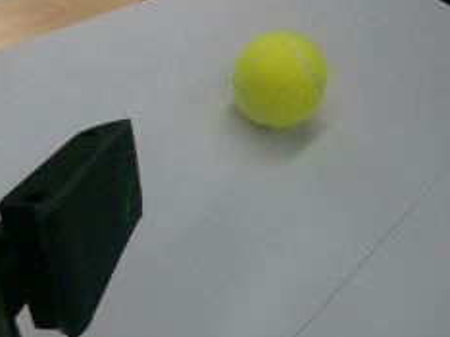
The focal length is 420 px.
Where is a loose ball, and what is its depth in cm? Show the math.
Location: (279, 77)
Endpoints: (278, 31), (278, 128)
Apparent size = 128 - 31 = 97 px
Physical size: about 6.4 cm
Depth = focal length * physical size / apparent size = 420 * 6.4 / 97 = 27.7 cm
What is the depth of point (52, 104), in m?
0.29
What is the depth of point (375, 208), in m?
0.28
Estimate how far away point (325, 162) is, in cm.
30.0
